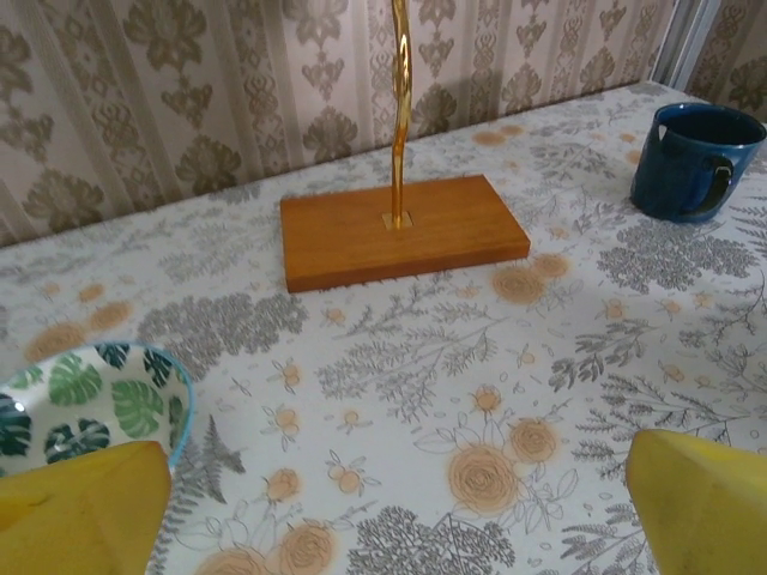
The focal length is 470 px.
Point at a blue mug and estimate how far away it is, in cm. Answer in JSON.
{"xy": [689, 162], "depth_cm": 40.0}
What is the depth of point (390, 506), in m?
0.262
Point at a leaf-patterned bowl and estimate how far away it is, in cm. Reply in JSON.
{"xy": [90, 401], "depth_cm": 28.6}
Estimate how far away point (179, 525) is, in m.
0.256
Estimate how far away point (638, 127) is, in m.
0.603
